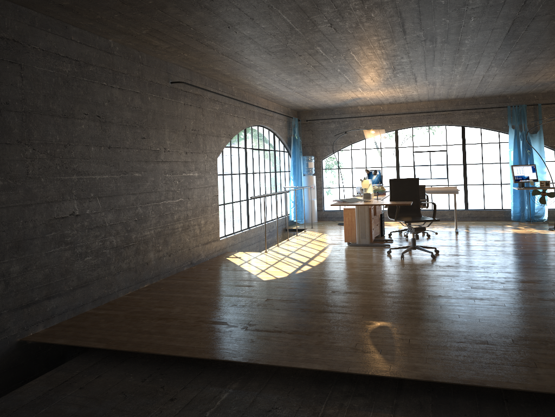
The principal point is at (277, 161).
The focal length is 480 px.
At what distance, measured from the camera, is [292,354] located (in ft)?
10.1

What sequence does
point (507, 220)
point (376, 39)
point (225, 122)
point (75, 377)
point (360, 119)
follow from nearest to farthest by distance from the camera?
point (75, 377), point (376, 39), point (225, 122), point (507, 220), point (360, 119)

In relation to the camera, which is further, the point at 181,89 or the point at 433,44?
the point at 181,89

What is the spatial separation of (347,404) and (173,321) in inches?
69.2

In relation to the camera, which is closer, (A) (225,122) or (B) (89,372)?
(B) (89,372)

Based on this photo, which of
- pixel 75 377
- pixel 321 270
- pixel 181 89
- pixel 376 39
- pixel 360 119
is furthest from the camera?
pixel 360 119

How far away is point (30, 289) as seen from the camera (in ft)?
12.0

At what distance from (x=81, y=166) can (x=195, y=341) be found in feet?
6.22

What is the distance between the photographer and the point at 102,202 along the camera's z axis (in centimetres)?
449

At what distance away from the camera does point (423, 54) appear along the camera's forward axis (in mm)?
5777

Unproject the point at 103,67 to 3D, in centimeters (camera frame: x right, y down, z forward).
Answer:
(-166, -91, 458)

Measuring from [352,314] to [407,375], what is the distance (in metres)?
1.18

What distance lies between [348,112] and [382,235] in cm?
351

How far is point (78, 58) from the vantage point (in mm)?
4254

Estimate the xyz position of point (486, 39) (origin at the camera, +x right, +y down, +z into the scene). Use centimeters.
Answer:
(228, -132, 520)

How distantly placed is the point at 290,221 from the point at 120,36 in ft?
21.0

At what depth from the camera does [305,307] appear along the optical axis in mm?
4109

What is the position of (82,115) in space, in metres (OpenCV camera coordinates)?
(-1.74, -0.41, 4.27)

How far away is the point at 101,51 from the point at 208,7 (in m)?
1.34

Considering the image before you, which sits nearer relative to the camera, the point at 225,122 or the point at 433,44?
the point at 433,44

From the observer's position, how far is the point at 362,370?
280cm

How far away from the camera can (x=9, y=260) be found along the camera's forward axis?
3.49 meters

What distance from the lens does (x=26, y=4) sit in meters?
3.64
